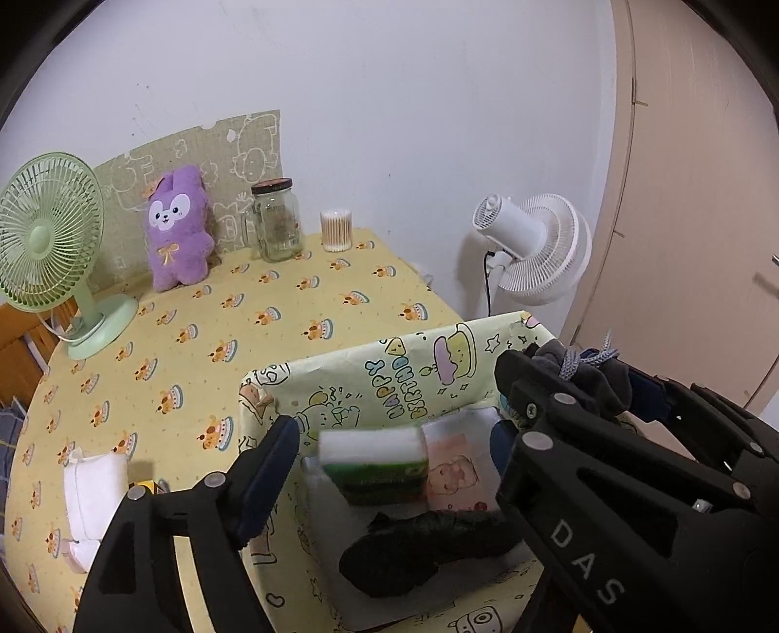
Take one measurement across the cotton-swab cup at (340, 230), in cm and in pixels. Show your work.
Physical size: about 5.5 cm
Edge pixels: (321, 232), (352, 230)
Apparent size = sqrt((352 - 321)^2 + (232 - 230)^2) = 31 px
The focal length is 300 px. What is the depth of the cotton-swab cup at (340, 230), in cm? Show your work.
Distance = focal length * physical size / apparent size = 300 * 5.5 / 31 = 53.2 cm
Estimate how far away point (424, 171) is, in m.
0.598
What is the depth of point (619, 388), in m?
0.102
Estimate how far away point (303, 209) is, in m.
0.552
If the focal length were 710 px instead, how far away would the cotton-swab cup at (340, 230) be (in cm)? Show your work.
Distance = focal length * physical size / apparent size = 710 * 5.5 / 31 = 126.0 cm
